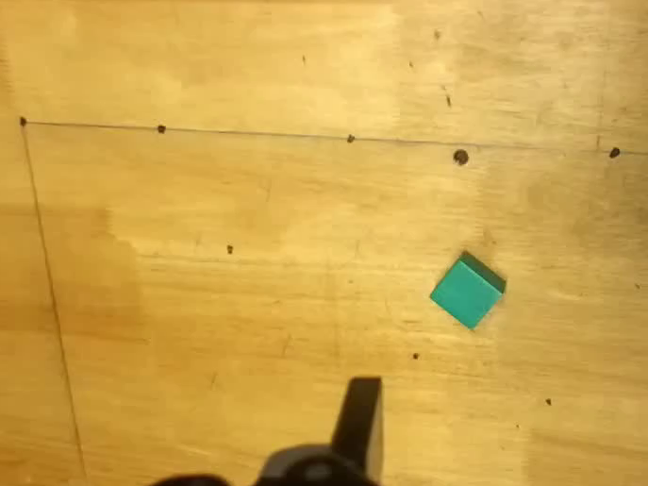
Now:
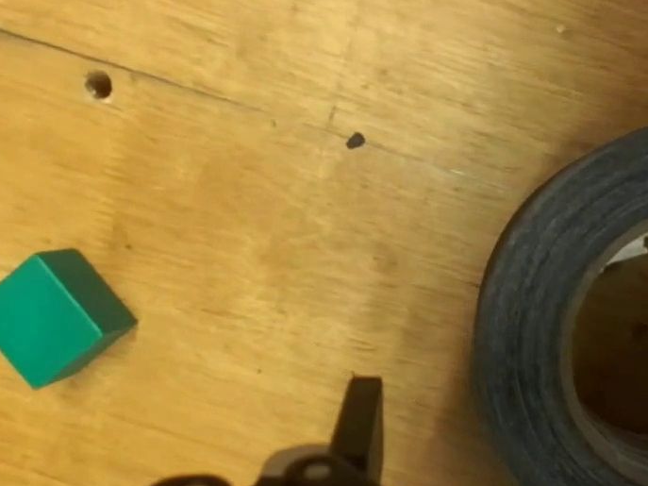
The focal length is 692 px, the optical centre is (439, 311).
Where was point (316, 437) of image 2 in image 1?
[620, 324]
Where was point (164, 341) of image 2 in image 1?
[523, 289]
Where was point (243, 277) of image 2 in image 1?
[562, 244]
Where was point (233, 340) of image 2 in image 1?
[562, 280]
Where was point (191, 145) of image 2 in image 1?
[519, 178]
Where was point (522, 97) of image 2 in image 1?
out of view
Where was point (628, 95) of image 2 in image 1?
out of view
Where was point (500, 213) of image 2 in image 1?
out of view
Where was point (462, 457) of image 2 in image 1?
out of view
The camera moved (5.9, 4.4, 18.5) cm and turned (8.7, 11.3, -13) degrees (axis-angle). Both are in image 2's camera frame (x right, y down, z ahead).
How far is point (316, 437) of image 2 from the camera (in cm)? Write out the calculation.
Match in image 1: (620, 324)
Lens distortion: small
Without the rotation = (620, 324) rotated by (-8.7, -11.3, 13) degrees = (463, 453)
Disparity in x = 463 - 316 = 147 px
Pixels from centre = 463 - 439 = 24 px
Depth = (focal length * move right - pixels from centre * move ahead) / disparity = (692 * 5.9 - 24 * 18.5) / 147 = (4082.8 - 444) / 147 = 3638.8 / 147 = 24.8 cm
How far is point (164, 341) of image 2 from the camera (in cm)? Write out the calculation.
Match in image 1: (523, 289)
Lens distortion: small
Without the rotation = (523, 289) rotated by (-8.7, -11.3, 13) degrees = (378, 398)
Disparity in x = 378 - 164 = 214 px
Pixels from centre = 378 - 439 = -61 px
Depth = (focal length * move right - pixels from centre * move ahead) / disparity = (692 * 5.9 - (-61) * 18.5) / 214 = (4082.8 - (-1128.5)) / 214 = 5211.3 / 214 = 24.4 cm
